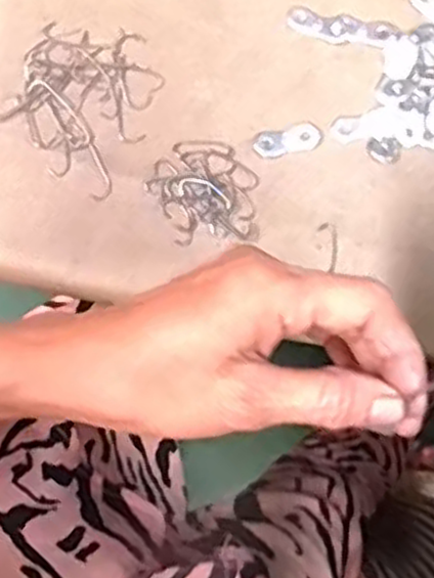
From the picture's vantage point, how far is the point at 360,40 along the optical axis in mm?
458

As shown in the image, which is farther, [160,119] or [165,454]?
[165,454]

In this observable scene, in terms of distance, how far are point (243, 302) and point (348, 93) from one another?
0.804 feet

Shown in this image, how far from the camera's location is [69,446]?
0.476 meters

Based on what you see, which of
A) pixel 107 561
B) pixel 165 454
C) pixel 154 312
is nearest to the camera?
pixel 154 312

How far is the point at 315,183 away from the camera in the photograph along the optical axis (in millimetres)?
446

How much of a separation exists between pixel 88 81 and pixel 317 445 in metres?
0.577

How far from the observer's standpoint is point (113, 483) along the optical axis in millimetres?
499

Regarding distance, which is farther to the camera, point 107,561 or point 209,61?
point 209,61

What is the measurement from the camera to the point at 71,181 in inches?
17.37

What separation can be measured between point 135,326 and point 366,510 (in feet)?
2.010

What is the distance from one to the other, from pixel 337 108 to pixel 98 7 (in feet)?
0.519

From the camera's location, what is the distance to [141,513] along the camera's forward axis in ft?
1.628

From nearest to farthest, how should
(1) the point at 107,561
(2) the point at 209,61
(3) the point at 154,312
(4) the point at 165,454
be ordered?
(3) the point at 154,312 → (1) the point at 107,561 → (2) the point at 209,61 → (4) the point at 165,454

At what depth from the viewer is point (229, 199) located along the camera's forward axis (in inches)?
17.32

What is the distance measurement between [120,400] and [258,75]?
26.1 centimetres

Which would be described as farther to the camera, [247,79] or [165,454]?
[165,454]

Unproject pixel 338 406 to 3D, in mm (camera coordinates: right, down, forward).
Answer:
(40, 38, 263)

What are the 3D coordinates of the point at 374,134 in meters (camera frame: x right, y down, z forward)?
(0.092, -0.091, 0.449)

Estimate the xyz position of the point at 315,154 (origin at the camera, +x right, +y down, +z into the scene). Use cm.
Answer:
(5.8, -7.9, 44.7)

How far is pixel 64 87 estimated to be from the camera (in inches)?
17.58

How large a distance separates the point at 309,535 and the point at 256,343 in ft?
1.514

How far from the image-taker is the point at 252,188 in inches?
17.42
